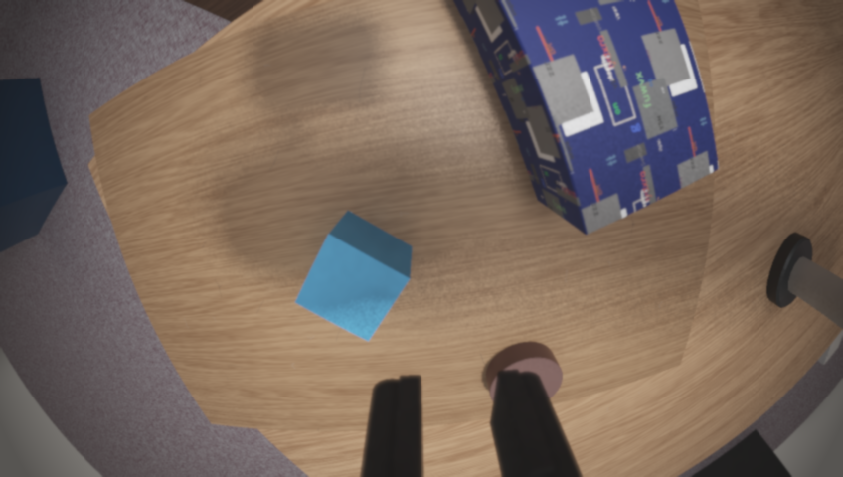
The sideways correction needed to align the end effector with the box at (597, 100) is 0.065 m to the right.
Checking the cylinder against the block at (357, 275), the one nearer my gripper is the block.
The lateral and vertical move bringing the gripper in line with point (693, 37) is 0.198 m to the right and 0.165 m up.
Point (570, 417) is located 0.269 m from the end effector's fingertips.
